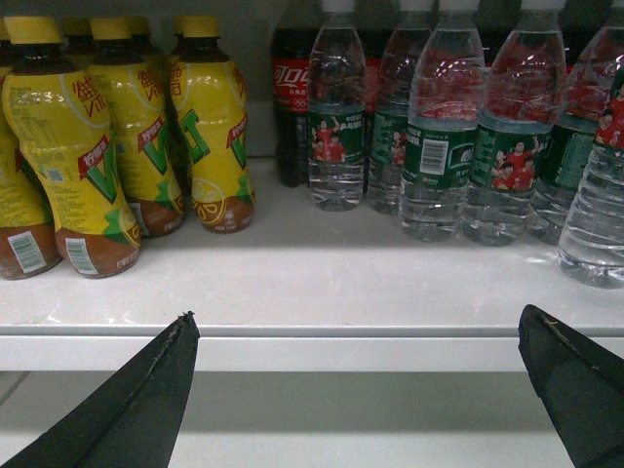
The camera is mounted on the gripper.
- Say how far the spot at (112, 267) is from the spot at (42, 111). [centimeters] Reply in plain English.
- Between the spot at (112, 267) and the spot at (42, 111), the distance is 13.9 centimetres.
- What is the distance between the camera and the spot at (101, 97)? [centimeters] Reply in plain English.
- The camera sees the spot at (101, 97) at a depth of 30.0 centimetres.
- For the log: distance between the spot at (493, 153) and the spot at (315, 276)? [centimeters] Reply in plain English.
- The estimated distance from the spot at (315, 276) to the spot at (493, 153) is 19.8 centimetres.
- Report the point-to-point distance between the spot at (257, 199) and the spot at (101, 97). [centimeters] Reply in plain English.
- Straight-line distance, the spot at (257, 199) to the spot at (101, 97): 22.7 centimetres.
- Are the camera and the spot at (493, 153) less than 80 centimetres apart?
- Yes.
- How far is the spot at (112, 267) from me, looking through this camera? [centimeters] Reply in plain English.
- Measured from the camera, the spot at (112, 267) is 34.9 centimetres away.
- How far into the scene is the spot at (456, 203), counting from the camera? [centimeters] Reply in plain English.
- The photo places the spot at (456, 203) at a depth of 38.7 centimetres.
